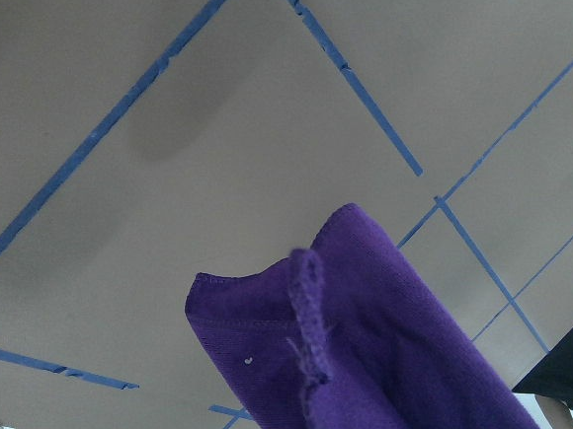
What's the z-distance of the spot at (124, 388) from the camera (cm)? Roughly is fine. 50 cm, roughly.
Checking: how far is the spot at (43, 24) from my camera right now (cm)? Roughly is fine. About 30 cm from the camera.
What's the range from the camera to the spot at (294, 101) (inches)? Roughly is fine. That's 17 in.
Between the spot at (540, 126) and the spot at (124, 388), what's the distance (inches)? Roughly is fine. About 25 in.
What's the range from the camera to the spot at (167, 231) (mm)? The depth is 424 mm.
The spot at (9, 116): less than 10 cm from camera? no
